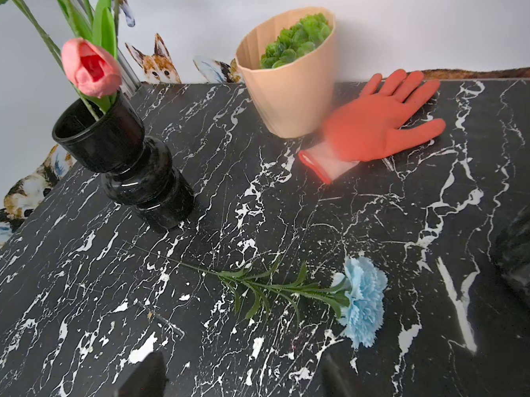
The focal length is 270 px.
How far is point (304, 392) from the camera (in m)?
0.246
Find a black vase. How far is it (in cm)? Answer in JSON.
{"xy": [142, 182], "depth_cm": 33.9}
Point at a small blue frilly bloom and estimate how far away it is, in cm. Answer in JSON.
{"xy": [361, 320], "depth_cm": 21.6}
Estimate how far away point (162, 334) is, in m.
0.325
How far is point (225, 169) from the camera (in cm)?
43.6
